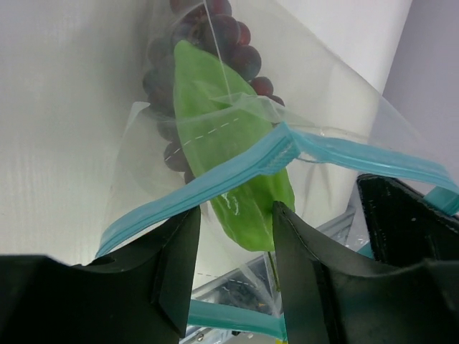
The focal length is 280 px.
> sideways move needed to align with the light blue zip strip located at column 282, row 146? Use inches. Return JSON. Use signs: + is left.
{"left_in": -0.6}
